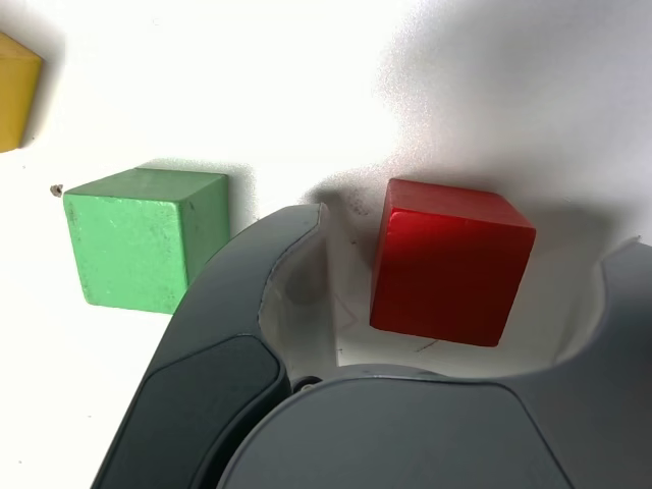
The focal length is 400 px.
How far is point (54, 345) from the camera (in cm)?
19.9
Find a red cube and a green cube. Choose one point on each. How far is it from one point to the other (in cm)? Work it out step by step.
Red cube: pixel (453, 260), depth ≈ 11.1 cm
Green cube: pixel (144, 238), depth ≈ 12.4 cm
Gap across the image ≈ 9.3 cm
Depth gap = 12.4 − 11.1 = 1.3 cm
Straight-line distance = √(gap across the image² + depth gap²) = √(9.3² + 1.3²) = 9.4 cm
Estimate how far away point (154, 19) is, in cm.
13.5
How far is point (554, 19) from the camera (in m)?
0.119
